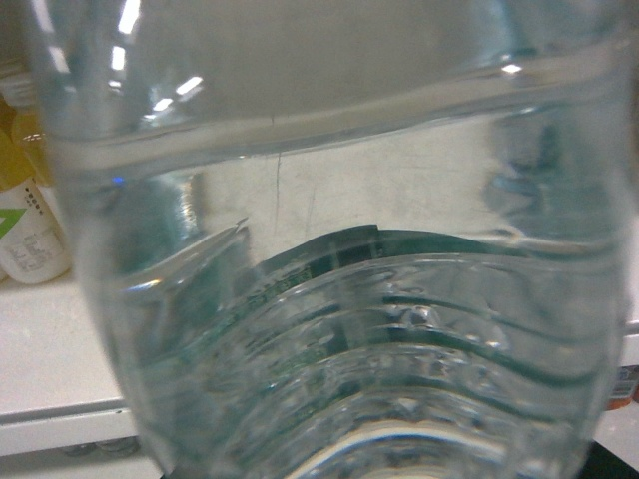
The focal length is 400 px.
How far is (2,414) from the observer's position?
0.300 m

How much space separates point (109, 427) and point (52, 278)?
0.184 metres

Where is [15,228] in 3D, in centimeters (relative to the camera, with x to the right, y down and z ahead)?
(-26.8, -1.6, 34.1)

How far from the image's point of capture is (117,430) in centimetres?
27.9

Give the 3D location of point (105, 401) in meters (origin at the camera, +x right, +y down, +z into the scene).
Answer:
(-0.168, 0.118, 0.300)

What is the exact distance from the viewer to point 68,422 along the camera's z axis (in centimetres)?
29.8

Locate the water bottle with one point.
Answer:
[330, 259]

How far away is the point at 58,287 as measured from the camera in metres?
0.395

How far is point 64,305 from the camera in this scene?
395mm

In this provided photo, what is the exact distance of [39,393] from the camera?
317 mm

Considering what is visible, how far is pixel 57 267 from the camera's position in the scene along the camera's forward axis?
1.205 ft

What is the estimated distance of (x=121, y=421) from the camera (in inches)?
10.95
